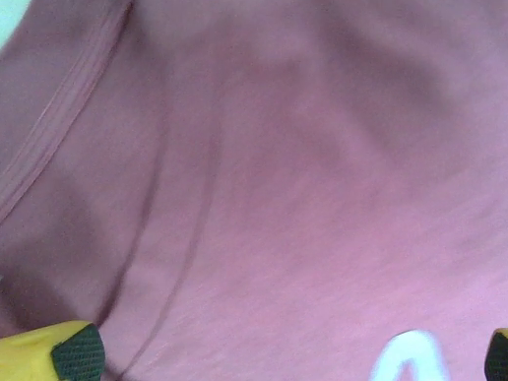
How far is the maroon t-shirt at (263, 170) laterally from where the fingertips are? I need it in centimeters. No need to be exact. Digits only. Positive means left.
1
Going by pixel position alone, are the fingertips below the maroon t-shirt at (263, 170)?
yes
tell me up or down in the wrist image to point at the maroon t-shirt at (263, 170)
up
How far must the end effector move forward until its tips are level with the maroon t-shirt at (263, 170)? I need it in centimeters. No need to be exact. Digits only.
5
